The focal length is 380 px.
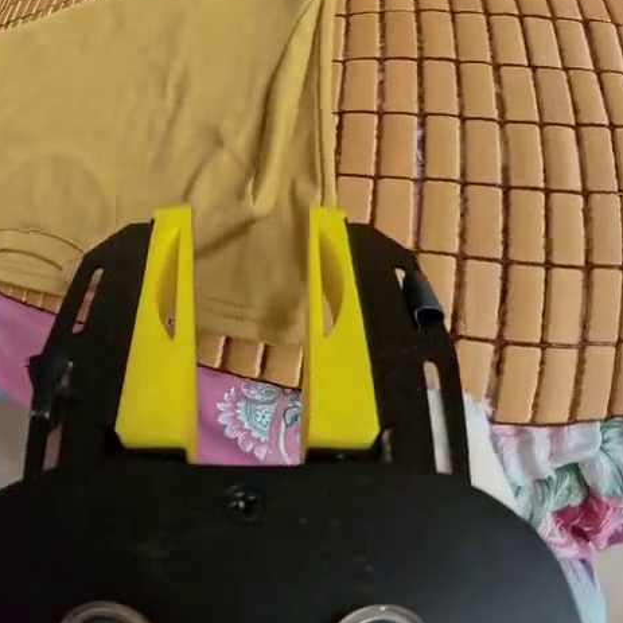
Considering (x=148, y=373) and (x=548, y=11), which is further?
(x=548, y=11)

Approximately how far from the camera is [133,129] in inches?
9.19

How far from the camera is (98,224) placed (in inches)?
9.29

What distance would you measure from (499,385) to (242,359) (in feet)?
0.45

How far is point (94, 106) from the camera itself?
244 millimetres

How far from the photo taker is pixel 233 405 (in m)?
0.22

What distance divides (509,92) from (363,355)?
0.19 meters

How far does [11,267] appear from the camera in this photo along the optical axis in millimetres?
257

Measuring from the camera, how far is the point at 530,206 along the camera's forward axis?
0.18m

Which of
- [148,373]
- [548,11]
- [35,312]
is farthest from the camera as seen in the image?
[35,312]

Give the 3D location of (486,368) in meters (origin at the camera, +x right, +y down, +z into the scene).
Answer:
(0.087, 0.031, 0.184)

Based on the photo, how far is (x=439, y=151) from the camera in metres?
0.19

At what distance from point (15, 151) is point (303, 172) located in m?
0.29

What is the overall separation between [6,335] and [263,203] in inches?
10.37

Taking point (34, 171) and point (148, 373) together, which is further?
point (34, 171)

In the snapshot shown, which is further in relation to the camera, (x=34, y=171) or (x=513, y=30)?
(x=34, y=171)

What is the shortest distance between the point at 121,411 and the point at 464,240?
175 mm

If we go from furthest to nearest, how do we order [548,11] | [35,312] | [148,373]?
[35,312]
[548,11]
[148,373]

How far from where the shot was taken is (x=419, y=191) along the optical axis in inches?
7.57

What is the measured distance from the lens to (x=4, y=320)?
0.27 meters

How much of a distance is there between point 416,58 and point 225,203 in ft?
0.49

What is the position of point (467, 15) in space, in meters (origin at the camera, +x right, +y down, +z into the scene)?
(0.109, -0.176, 0.182)

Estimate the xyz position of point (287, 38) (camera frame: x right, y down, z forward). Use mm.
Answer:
(-11, -179, 206)
